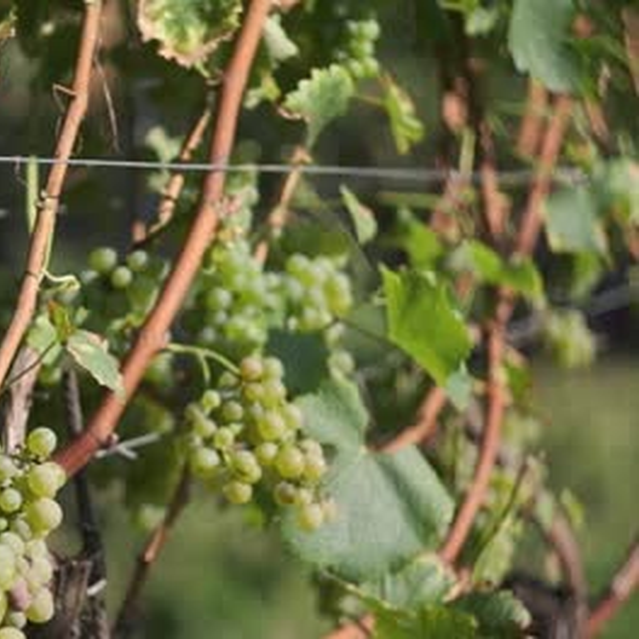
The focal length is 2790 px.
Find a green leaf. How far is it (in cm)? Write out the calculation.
Pixel: (366, 494)
Edges: (330, 381), (390, 570)
Apparent span = √((390 − 330)² + (570 − 381)²) = 198 px
Physical span ≈ 15.0 cm
Distance = focal length × physical span / apparent span = 2790 × 15.0 / 198 = 211.4 cm
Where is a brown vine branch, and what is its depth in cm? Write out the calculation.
Pixel: (497, 332)
Edges: (453, 560), (560, 95)
Apparent span = √((560 − 453)² + (560 − 95)²) = 477 px
Physical span ≈ 41.9 cm
Distance = focal length × physical span / apparent span = 2790 × 41.9 / 477 = 245.1 cm
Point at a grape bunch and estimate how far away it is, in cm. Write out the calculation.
Pixel: (255, 441)
Edges: (214, 388), (320, 524)
Apparent span = √((320 − 214)² + (524 − 388)²) = 172 px
Physical span ≈ 12.5 cm
Distance = focal length × physical span / apparent span = 2790 × 12.5 / 172 = 202.8 cm
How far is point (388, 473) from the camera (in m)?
2.134
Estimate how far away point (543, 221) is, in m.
2.648
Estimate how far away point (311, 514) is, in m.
2.042
